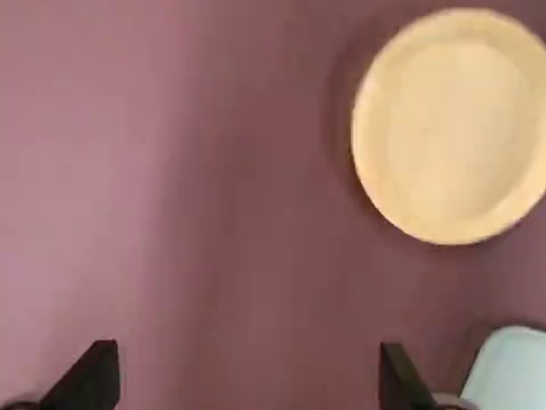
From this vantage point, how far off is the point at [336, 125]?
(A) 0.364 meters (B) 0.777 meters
A
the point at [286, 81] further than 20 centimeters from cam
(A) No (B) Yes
B
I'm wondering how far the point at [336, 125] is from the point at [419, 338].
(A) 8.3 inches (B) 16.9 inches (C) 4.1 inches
A
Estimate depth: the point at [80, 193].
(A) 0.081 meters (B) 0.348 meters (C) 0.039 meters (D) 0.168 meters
B
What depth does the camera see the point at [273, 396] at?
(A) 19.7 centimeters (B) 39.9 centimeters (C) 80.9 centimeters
B
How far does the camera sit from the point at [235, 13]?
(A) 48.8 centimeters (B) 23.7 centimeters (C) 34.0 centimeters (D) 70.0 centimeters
C
